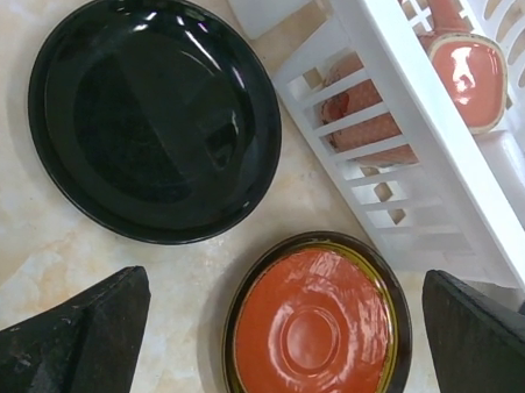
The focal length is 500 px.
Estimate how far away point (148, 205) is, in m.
0.29
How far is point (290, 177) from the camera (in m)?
0.35
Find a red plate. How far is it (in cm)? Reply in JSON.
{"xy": [316, 341], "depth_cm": 33.1}
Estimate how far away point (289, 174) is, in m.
0.35
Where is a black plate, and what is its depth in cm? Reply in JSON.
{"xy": [153, 114], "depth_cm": 29.9}
